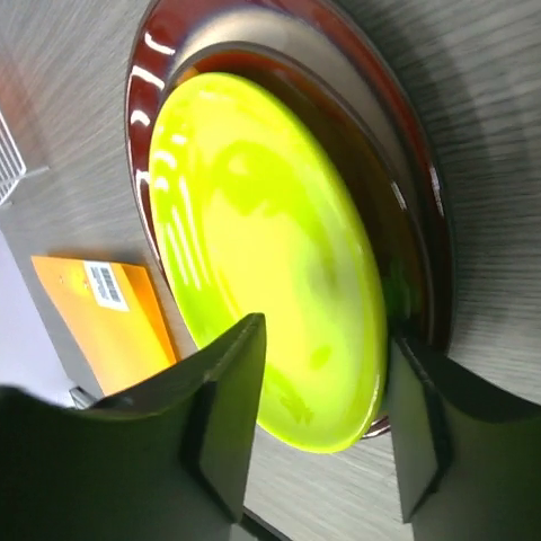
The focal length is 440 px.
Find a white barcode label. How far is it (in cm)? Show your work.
Position in the image: (100, 276)
Endpoints: (94, 262), (114, 309)
Apparent size = √((114 − 94)² + (309 − 262)²) = 51 px
Physical size ≈ 4.3 cm
Depth = focal length × physical size / apparent size = 440 × 4.3 / 51 = 37.1 cm
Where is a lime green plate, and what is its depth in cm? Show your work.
Position in the image: (262, 233)
Endpoints: (199, 75), (339, 450)
Apparent size = √((339 − 199)² + (450 − 75)²) = 400 px
Physical size ≈ 14.1 cm
Depth = focal length × physical size / apparent size = 440 × 14.1 / 400 = 15.5 cm
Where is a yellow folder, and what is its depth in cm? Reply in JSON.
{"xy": [106, 301], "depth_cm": 37.9}
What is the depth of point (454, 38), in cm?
12.4
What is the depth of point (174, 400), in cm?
7.2
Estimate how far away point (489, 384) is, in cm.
8.4
